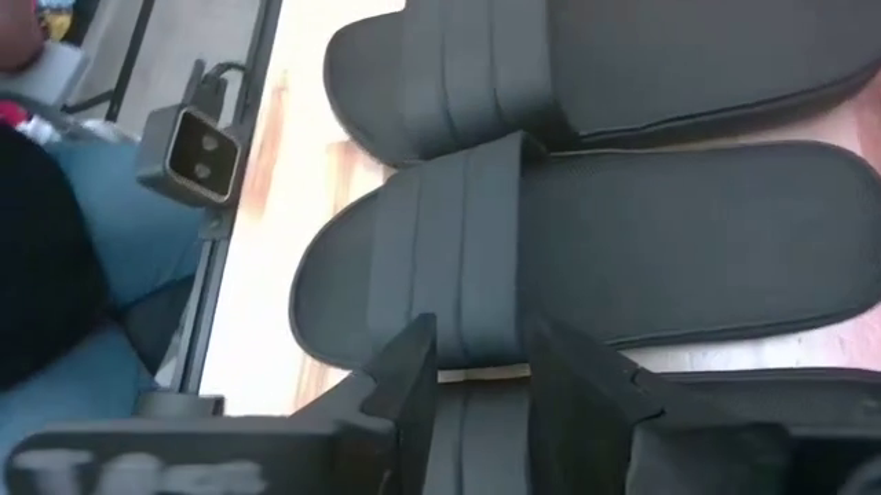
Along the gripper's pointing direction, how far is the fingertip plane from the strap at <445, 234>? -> Roughly 64 mm
